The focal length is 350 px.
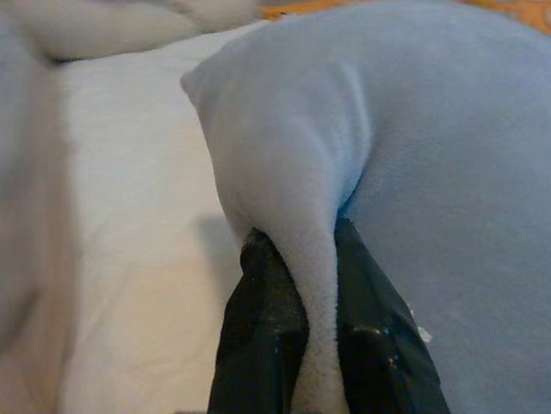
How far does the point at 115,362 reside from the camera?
25.3 centimetres

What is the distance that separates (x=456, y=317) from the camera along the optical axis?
3.46 inches

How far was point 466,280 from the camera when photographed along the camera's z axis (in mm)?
92

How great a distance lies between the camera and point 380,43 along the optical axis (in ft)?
0.387

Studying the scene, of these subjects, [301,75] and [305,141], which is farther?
[301,75]

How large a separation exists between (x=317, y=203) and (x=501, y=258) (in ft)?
0.182

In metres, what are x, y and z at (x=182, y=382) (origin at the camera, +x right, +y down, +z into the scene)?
(-0.064, 0.119, 0.242)

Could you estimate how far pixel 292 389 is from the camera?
0.061 metres

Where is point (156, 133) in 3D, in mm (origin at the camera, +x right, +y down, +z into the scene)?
(-154, -96, 454)

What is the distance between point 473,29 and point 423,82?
0.038 metres

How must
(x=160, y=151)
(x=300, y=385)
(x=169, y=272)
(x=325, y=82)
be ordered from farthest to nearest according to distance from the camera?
(x=160, y=151) > (x=169, y=272) > (x=325, y=82) > (x=300, y=385)

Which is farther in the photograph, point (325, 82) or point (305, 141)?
point (325, 82)

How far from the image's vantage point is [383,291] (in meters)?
0.062

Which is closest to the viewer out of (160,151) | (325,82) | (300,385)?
(300,385)

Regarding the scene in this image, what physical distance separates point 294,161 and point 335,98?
0.115ft

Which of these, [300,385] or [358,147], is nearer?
[300,385]

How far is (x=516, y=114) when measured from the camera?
110 millimetres

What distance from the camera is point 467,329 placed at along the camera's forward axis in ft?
0.282

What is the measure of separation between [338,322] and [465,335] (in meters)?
0.045

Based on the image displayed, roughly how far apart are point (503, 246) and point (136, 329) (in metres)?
0.256

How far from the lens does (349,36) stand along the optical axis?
123 millimetres

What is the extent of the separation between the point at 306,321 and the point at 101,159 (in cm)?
42.3

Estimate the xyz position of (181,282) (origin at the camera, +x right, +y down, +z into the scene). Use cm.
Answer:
(-7.9, 6.2, 29.7)
